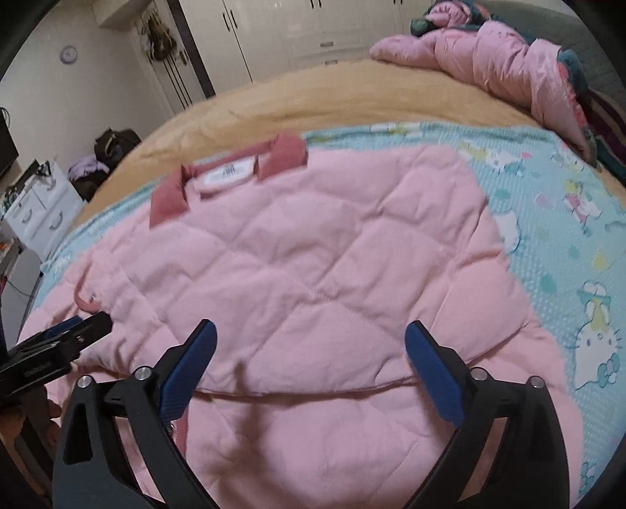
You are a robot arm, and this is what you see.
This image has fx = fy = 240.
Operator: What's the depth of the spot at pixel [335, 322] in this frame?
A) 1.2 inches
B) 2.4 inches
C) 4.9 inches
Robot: C
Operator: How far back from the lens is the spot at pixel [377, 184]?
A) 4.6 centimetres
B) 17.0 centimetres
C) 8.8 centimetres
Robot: B
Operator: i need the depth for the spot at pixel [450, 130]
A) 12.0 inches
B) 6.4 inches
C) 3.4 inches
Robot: A
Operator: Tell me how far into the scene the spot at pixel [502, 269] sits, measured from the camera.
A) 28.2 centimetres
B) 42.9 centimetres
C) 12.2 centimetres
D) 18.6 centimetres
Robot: C
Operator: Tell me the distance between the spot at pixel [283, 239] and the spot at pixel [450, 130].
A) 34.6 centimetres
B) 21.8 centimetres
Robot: A
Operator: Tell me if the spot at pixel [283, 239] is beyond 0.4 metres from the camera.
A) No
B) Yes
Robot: A
